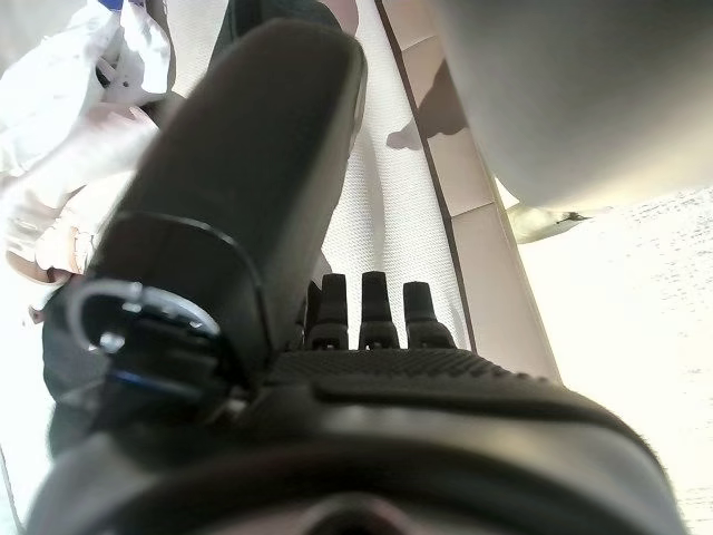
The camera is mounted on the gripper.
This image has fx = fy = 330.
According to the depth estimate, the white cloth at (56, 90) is 0.282 m from the camera.
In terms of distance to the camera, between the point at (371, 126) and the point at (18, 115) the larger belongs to the point at (371, 126).
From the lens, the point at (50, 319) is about 0.339 m away.
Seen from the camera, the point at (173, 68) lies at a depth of 0.356 m.
